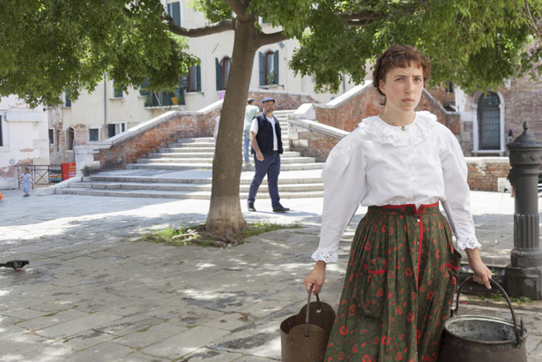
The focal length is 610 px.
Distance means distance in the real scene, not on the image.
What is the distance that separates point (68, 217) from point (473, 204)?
24.5 feet

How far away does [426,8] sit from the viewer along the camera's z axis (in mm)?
6655

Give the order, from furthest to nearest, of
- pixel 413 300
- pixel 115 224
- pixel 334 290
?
pixel 115 224, pixel 334 290, pixel 413 300

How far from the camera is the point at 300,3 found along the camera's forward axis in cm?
558

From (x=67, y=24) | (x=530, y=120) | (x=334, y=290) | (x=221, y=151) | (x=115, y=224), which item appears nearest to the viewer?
(x=334, y=290)

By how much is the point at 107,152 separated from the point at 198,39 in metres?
12.3

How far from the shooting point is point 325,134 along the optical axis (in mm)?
17295

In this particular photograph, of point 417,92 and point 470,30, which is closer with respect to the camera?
point 417,92

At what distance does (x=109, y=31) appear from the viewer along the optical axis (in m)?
7.08

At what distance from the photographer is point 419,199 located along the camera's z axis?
8.06 ft

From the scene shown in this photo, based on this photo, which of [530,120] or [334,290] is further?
[530,120]

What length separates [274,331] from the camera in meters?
4.29

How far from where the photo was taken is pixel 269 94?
23395 mm

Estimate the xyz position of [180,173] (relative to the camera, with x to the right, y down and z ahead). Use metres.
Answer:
(-2.42, -0.21, 16.63)

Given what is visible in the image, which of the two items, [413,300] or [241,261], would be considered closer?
[413,300]

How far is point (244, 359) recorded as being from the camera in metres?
3.79

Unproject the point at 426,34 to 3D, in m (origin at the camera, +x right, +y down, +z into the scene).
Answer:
(1.60, -1.50, 6.13)

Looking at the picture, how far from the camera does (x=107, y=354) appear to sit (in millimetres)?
4006

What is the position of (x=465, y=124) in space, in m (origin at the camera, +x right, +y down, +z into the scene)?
(9.59, -2.80, 29.32)

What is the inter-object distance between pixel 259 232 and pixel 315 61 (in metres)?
2.80

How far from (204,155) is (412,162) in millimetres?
16244

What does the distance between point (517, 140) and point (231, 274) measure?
304 centimetres

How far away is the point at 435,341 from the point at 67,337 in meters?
2.85
